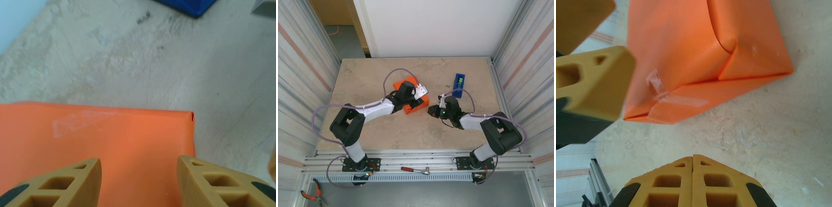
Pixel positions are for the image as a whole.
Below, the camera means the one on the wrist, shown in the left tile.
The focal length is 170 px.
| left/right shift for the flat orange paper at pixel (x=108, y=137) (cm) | left by 2.4 |
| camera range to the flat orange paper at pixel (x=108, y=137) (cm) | 13.6 |
